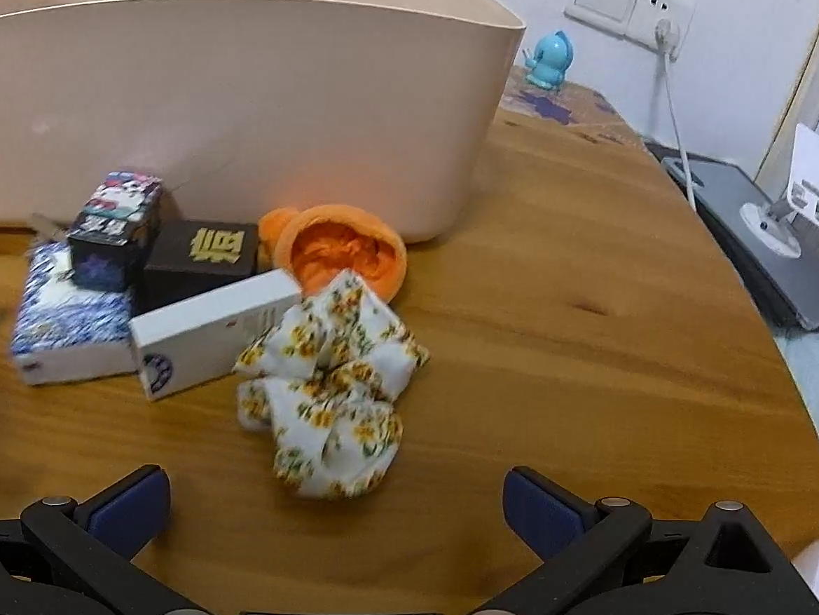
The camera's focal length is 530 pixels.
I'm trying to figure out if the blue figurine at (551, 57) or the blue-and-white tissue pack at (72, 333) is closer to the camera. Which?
The closer one is the blue-and-white tissue pack.
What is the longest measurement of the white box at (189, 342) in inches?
Around 2.2 inches long.
